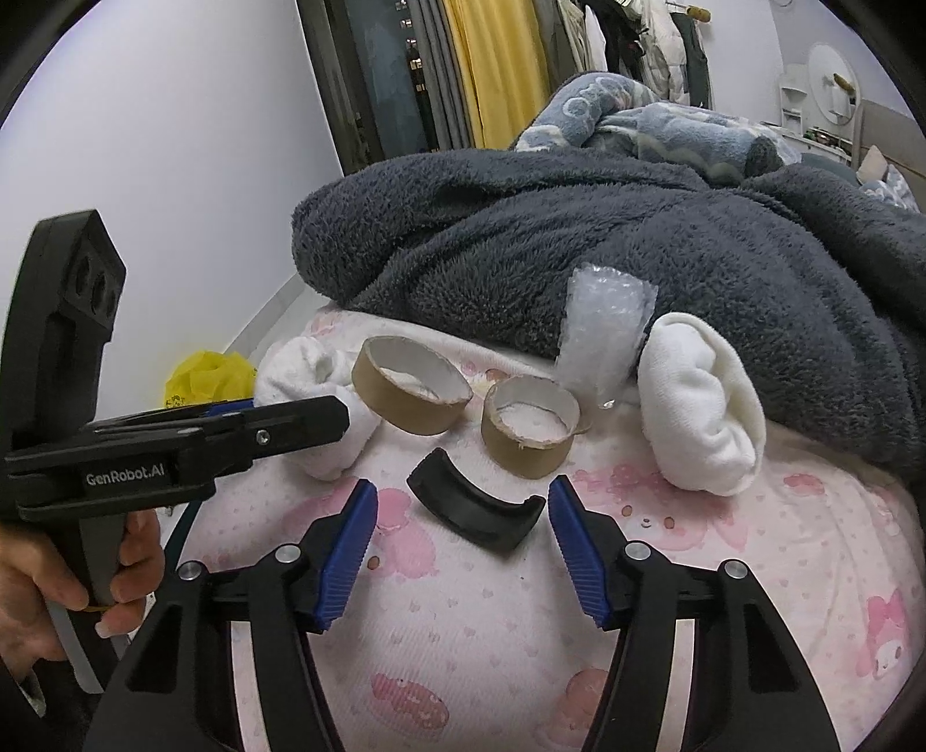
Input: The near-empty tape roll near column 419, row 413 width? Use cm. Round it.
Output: About 5cm.
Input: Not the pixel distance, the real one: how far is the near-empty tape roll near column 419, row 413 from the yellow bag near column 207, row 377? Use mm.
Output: About 1033mm.
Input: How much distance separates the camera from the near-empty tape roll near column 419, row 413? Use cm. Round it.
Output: About 15cm.
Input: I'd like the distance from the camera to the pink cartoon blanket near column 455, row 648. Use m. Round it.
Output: About 0.10m.
